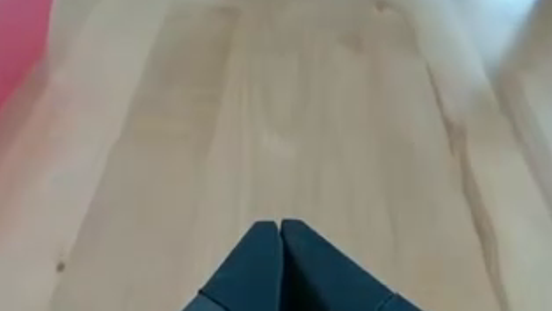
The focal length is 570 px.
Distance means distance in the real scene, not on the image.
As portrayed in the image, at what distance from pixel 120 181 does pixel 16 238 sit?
0.055 m

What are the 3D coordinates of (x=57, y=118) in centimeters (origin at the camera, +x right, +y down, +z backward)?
(-11.3, -1.9, -28.3)

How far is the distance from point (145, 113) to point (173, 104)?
0.060ft

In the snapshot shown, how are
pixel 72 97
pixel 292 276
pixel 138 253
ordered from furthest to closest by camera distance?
pixel 72 97 → pixel 138 253 → pixel 292 276

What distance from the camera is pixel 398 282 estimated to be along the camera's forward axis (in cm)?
25.8

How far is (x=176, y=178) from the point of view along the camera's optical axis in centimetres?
27.3

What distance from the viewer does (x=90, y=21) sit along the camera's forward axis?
14.23 inches

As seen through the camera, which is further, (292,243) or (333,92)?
(333,92)

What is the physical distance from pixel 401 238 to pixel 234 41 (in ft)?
0.589

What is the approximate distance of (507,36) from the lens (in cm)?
49.7

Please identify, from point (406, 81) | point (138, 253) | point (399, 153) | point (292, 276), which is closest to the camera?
point (292, 276)

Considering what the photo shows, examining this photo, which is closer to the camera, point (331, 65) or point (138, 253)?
point (138, 253)

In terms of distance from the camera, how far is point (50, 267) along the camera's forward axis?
0.217 m

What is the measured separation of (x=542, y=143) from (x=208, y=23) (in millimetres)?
233

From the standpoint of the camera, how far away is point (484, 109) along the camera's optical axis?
39.5cm

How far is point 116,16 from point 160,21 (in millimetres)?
29

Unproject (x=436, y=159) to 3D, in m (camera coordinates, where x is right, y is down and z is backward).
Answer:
(0.091, 0.002, -0.336)

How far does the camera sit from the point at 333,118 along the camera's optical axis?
342 mm

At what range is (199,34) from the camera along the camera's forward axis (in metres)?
0.380

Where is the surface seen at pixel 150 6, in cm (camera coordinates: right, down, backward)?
(-8.9, -10.5, -39.4)

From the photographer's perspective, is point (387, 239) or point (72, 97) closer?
point (387, 239)

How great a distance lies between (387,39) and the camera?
17.32 inches

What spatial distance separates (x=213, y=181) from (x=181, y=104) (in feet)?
0.205
